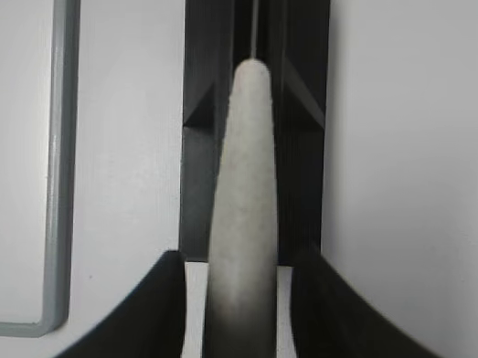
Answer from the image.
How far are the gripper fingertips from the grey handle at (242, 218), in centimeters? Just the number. 2.4
